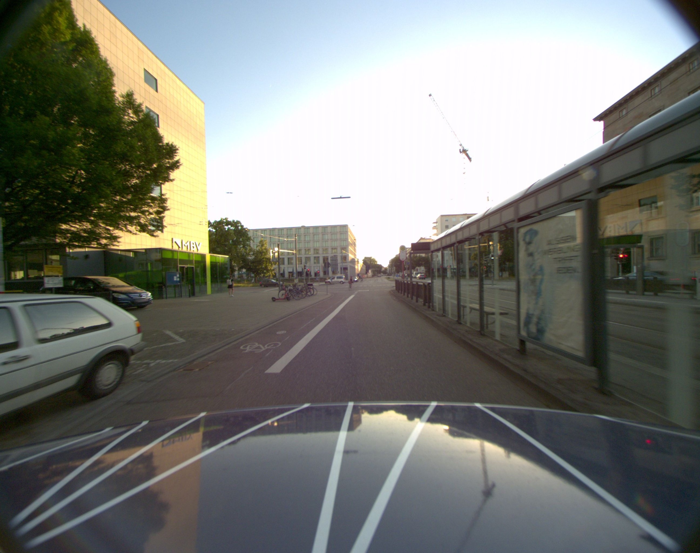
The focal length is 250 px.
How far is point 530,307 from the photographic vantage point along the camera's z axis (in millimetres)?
3665

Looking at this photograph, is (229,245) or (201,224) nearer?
(201,224)

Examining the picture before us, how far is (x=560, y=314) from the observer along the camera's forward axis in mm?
3123

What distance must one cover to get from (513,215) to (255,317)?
30.7 ft

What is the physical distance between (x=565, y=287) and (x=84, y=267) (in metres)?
25.9

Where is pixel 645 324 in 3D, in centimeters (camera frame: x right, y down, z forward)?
(917, 139, 765)

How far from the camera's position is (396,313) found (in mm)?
10804

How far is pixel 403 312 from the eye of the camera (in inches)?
424

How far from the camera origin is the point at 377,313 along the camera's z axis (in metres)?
11.0

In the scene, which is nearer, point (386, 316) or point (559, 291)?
point (559, 291)

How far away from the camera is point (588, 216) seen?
2644 mm

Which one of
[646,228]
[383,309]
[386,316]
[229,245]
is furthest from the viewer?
[229,245]

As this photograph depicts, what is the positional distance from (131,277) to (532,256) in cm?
2719

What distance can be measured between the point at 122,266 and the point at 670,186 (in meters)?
28.3

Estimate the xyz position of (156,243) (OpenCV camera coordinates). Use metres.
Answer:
(-17.97, -3.26, 22.69)

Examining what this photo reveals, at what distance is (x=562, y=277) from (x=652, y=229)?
35.9 m

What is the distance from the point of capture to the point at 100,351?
329cm

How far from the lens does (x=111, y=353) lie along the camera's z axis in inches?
136

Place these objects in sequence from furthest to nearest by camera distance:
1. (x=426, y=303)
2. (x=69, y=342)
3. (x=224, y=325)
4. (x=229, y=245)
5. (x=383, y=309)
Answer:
(x=229, y=245), (x=383, y=309), (x=426, y=303), (x=224, y=325), (x=69, y=342)

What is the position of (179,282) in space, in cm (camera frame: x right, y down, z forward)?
(-1353, 29, 1930)

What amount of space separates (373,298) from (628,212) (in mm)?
14419

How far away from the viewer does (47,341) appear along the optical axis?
3142 mm

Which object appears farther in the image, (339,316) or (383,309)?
(383,309)
